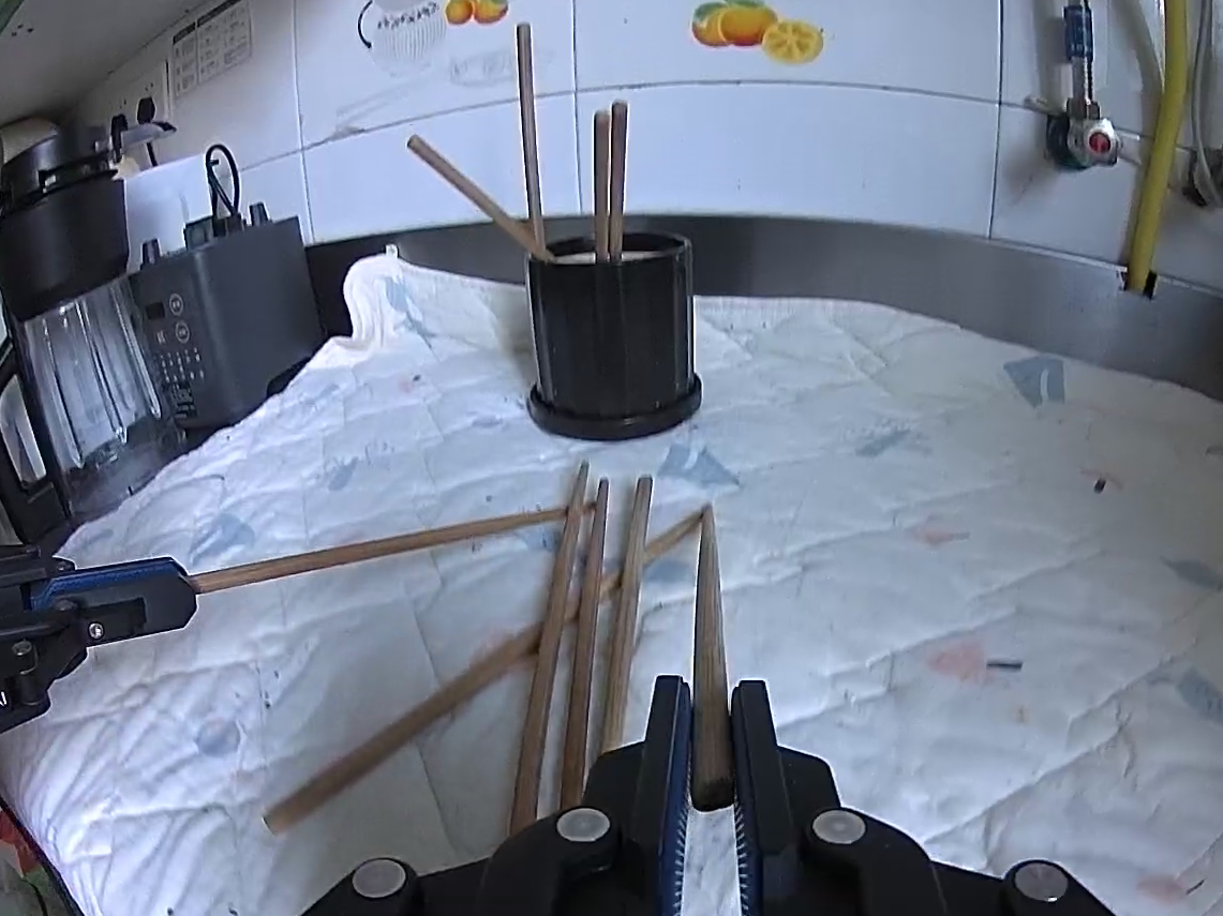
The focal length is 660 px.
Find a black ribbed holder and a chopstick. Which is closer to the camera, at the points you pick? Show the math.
Black ribbed holder: pixel (614, 330), depth ≈ 36.3 cm
Chopstick: pixel (525, 799), depth ≈ 18.6 cm
Depths: 18.6 < 36.3
Answer: chopstick
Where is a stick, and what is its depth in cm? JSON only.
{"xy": [423, 151], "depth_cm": 27.2}
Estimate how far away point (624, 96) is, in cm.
44.3
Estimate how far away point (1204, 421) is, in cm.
38.5
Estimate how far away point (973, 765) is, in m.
0.194
